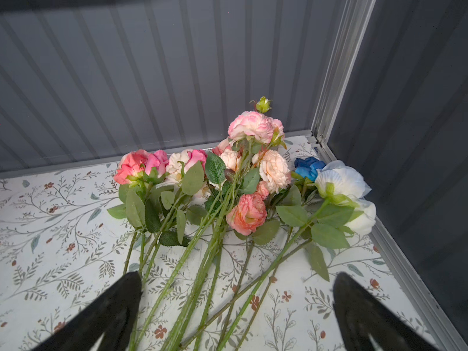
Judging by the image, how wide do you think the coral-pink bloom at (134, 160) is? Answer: It measures about 4.5 cm.
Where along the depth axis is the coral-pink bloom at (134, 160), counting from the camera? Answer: The camera is 39.7 cm from the coral-pink bloom at (134, 160).
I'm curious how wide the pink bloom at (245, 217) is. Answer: Roughly 5.1 cm.
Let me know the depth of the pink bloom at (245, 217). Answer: Somewhere near 30.7 cm.
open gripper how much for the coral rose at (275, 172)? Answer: Around 5.0 cm, I'd say.
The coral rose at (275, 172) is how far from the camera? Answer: 31.2 cm or so.
